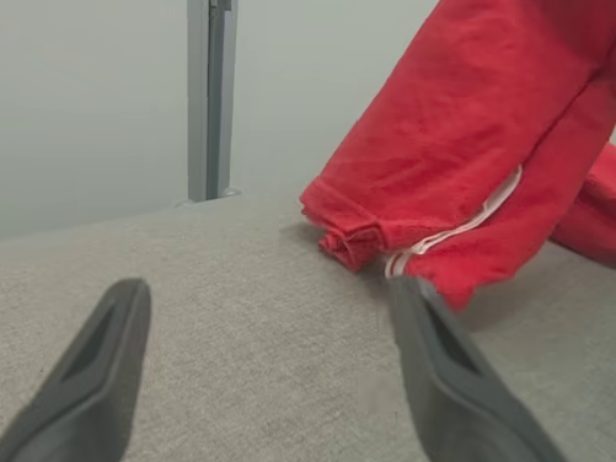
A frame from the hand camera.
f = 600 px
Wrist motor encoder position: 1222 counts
**i need the depth for the point at x=354, y=39
I need it in inches.**
The depth is 34.7 in.

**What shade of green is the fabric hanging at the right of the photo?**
It's red, not green.

**Does the red garment at x=477, y=114 sit beyond the 5 in mark from the camera? True or false?**
True

**Estimate depth: the point at x=555, y=133. I need it in inches.**
I'd say 12.8 in.

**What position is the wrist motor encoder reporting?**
The wrist motor encoder is reporting 1222 counts.

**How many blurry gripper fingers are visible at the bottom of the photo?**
Two

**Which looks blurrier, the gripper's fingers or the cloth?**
The gripper's fingers look blurrier than the cloth.

